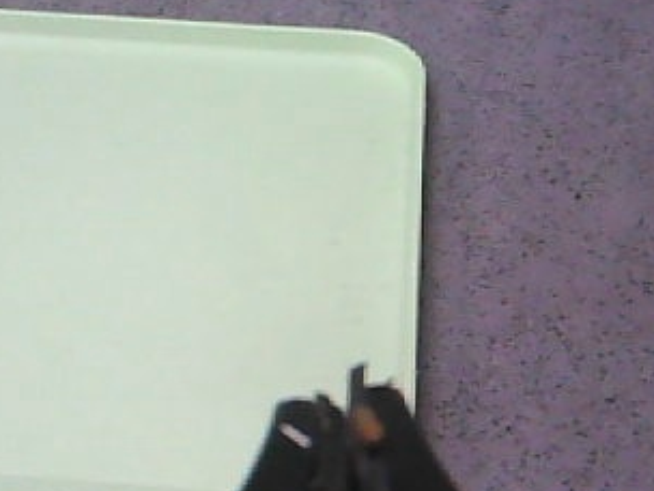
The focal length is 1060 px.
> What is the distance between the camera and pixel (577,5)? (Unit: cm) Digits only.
53.3
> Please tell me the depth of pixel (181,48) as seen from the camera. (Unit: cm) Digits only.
49.3
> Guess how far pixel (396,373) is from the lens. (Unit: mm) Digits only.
351
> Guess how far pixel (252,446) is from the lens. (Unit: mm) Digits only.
333
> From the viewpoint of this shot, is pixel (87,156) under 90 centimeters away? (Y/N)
Y.
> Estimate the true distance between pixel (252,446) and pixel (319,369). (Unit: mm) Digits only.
37
